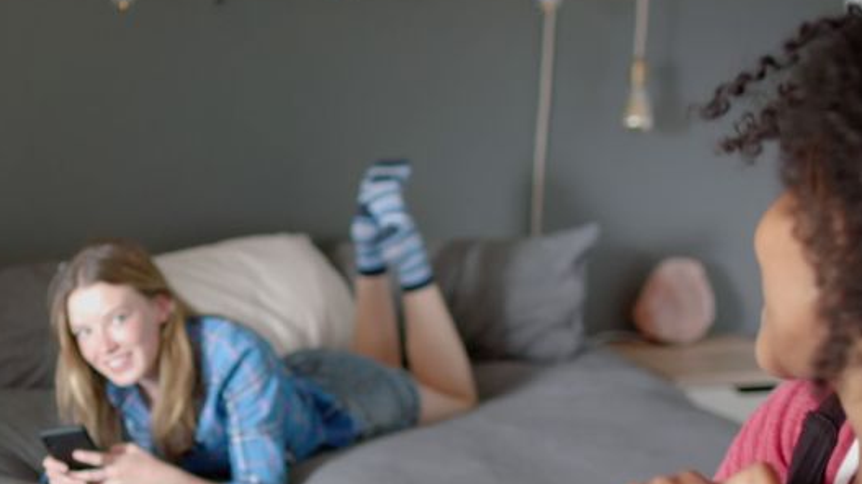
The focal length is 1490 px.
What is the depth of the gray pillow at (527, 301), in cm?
299.6
